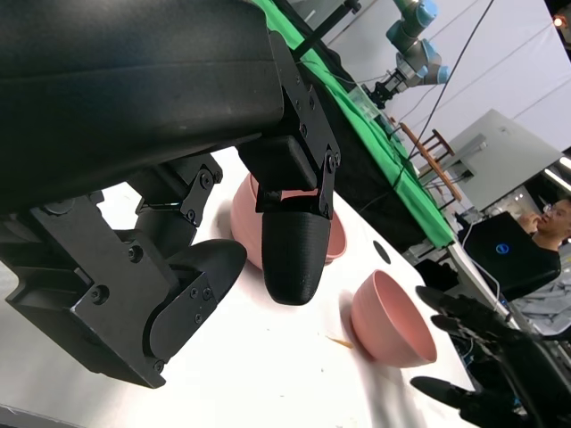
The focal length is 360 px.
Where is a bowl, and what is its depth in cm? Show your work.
Pixel: (391, 329)
Edges: (362, 284), (414, 365)
Span in the image = √((414 − 362)² + (365 − 284)²) = 96 px
Physical span ≈ 9.8 cm
Distance = focal length × physical span ÷ span in the image = 360 × 9.8 ÷ 96 = 36.8 cm
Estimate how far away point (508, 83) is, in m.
2.16
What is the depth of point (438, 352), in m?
0.61
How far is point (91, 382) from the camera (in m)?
0.17
